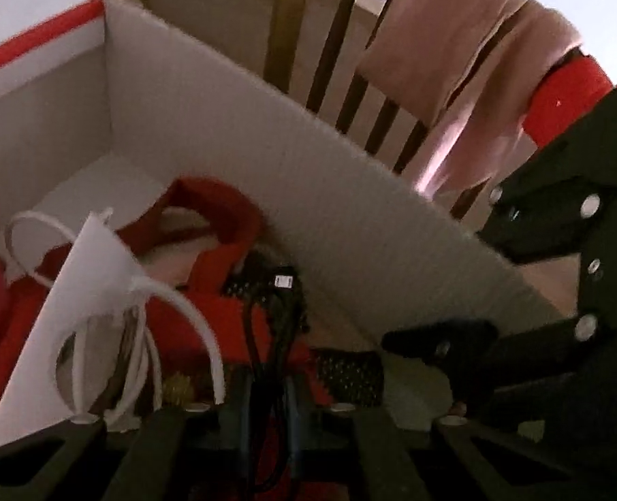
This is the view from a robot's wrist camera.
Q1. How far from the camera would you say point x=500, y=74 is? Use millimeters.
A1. 507 mm, roughly.

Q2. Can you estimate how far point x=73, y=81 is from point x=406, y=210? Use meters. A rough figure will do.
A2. 0.19 m or so.

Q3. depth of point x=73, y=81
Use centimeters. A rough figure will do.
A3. Roughly 24 cm.

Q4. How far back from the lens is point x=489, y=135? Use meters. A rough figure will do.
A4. Roughly 0.55 m.

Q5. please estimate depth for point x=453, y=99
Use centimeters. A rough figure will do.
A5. It's roughly 58 cm from the lens.

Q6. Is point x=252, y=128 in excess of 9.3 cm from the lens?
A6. yes

